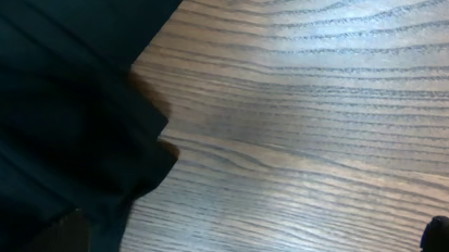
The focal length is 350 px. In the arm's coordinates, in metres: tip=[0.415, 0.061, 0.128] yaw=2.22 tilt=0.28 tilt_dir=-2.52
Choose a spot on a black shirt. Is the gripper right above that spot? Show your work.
Black shirt: at (7, 71)
Spot straight below the gripper: (254, 120)
Error right in the image ≈ -0.134 m
Error up in the image ≈ 0.033 m
Image right, in the arm's axes = (cos(yaw), sin(yaw)) = (cos(2.22), sin(2.22)) = (-0.605, 0.797)
Image up, in the arm's axes = (-sin(yaw), cos(yaw)) = (-0.797, -0.605)
Move = error right × image right + error up × image up = -0.134 × (-0.605, 0.797) + 0.033 × (-0.797, -0.605) = (0.055, -0.127) m
New position = tip + move = (0.415, 0.061) + (0.055, -0.127) = (0.470, -0.066) m
Length of the move = √(0.055² + (-0.127)²) = 0.138 m
Lined up (within 0.02 m)? 0.138 ≥ 0.02, so no
